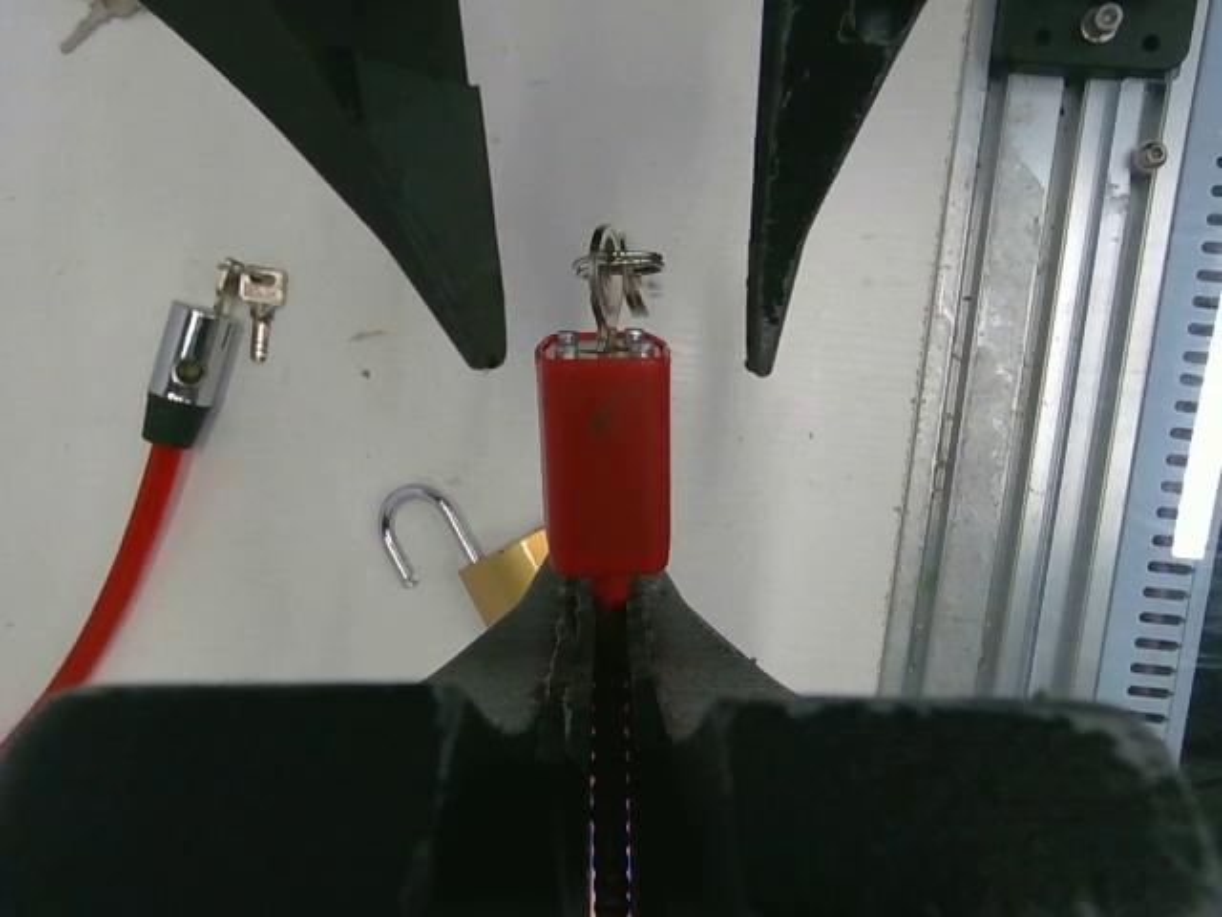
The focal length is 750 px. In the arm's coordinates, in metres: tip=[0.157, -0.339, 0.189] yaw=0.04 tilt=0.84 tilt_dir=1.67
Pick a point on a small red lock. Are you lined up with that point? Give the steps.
Small red lock: at (604, 400)
Going straight down, the gripper lands at: (646, 494)
Error right in the picture ≈ 0.003 m
Error up in the picture ≈ 0.029 m
Picture right, in the arm's axes = (cos(yaw), sin(yaw)) = (cos(0.04), sin(0.04)) = (0.999, 0.040)
Picture up, in the arm's axes = (-sin(yaw), cos(yaw)) = (-0.040, 0.999)
Move = error right × picture right + error up × picture up = 0.003 × (0.999, 0.040) + 0.029 × (-0.040, 0.999) = (0.002, 0.029) m
Target = tip + move = (0.157, -0.339) + (0.002, 0.029) = (0.159, -0.310) m
Distance to move = √(0.002² + 0.029²) = 0.029 m
Lined up (within 0.02 m)? 0.029 ≥ 0.02, so no
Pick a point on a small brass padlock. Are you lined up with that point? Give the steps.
Small brass padlock: at (499, 577)
Going straight down, the gripper lands at: (646, 494)
Error right in the picture ≈ -0.060 m
Error up in the picture ≈ -0.034 m
Picture right, in the arm's axes = (cos(yaw), sin(yaw)) = (cos(0.04), sin(0.04)) = (0.999, 0.040)
Picture up, in the arm's axes = (-sin(yaw), cos(yaw)) = (-0.040, 0.999)
Move = error right × picture right + error up × picture up = -0.060 × (0.999, 0.040) + (-0.034) × (-0.040, 0.999) = (-0.059, -0.036) m
Target = tip + move = (0.157, -0.339) + (-0.059, -0.036) = (0.098, -0.375) m
Distance to move = √((-0.059)² + (-0.036)²) = 0.069 m
Lined up (within 0.02 m)? 0.069 ≥ 0.02, so no
